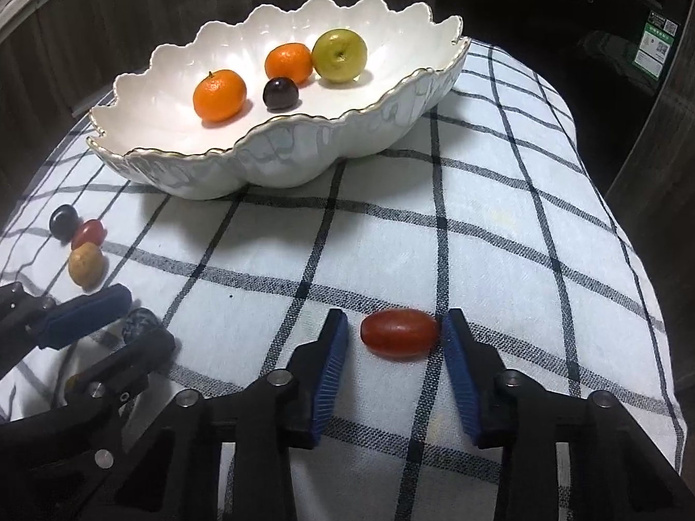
To reach the horizontal middle of the picture, the white scalloped bowl seen at (x=151, y=137) must slide right.
Which way the white scalloped bowl seen at (x=151, y=137) moves to reach the checked cloth seen at (x=483, y=214), left or right in the image: right.
The oblong red fruit seen at (x=394, y=333) is placed, relative to the white scalloped bowl seen at (x=151, y=137), to the right in this shot.
The answer for where the oblong red fruit seen at (x=394, y=333) is vertically in the image relative to the white scalloped bowl seen at (x=151, y=137) is down.
For the checked cloth seen at (x=483, y=214) versus the oblong red fruit seen at (x=394, y=333) in the camera frame, the vertical direction is up.
the oblong red fruit seen at (x=394, y=333) is the destination; in depth from the camera, the white scalloped bowl seen at (x=151, y=137) goes closer
Compared with the checked cloth seen at (x=483, y=214), the oblong red fruit seen at (x=394, y=333) is, in distance from the camera, closer.
